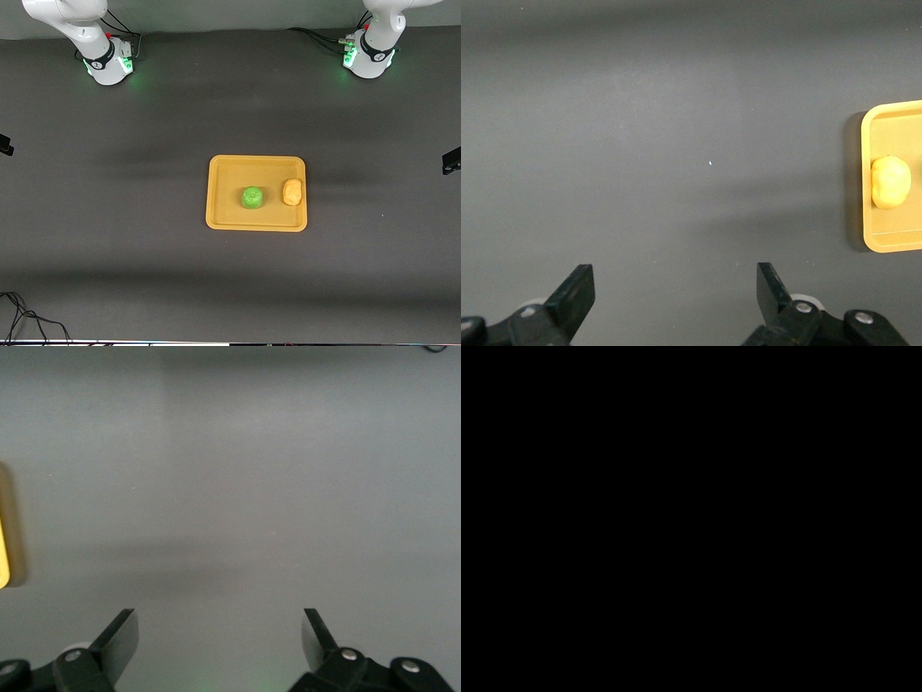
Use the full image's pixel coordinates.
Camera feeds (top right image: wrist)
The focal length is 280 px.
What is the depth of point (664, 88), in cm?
49.2
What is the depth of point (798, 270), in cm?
54.3
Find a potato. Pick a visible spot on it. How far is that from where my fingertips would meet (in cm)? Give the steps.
Where the fingertips would meet: at (676, 281), depth ≈ 16.4 cm
Potato: at (891, 182), depth ≈ 45.7 cm
Ahead = object depth − fingertip depth = 45.7 − 16.4 = 29.3 cm
Right of the fingertips ≈ 33.7 cm
Down from the fingertips ≈ -5.1 cm
Distance = √(ahead² + right² + down²) = √(29.3² + 33.7² + (-5.1)²) = 44.9 cm
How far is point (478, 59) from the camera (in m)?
0.49
